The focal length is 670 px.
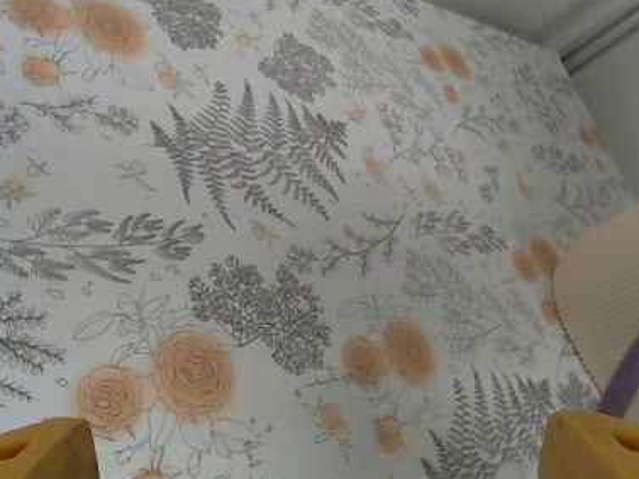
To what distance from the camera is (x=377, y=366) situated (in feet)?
1.23

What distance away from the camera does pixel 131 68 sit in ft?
1.16

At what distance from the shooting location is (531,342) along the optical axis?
488 mm

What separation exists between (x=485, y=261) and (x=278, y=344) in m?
0.22

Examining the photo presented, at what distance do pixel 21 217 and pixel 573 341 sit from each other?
1.385 feet

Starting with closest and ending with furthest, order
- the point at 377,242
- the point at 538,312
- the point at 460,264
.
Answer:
the point at 377,242 → the point at 460,264 → the point at 538,312

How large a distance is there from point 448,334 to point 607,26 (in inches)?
22.88

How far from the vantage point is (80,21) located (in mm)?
346

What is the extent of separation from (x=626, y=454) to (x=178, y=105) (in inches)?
12.78

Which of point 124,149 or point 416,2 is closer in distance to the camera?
point 124,149

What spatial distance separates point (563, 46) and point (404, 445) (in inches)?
26.32

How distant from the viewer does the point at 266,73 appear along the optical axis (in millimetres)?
430

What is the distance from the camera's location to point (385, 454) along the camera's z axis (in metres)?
0.35

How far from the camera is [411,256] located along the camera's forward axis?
441 mm

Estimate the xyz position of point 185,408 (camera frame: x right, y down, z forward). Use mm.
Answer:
(-58, 73, 290)

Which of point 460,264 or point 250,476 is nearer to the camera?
point 250,476

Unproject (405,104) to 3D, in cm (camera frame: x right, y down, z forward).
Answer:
(6.9, -10.8, 52.7)

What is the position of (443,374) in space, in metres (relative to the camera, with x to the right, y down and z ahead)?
(0.074, 0.081, 0.409)

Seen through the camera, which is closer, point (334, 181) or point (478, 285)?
point (334, 181)

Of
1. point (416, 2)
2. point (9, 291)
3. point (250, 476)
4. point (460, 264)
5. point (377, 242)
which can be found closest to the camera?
point (9, 291)

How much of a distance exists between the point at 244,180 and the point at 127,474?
0.560 ft

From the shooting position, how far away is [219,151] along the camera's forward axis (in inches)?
14.60

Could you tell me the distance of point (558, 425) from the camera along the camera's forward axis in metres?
0.09
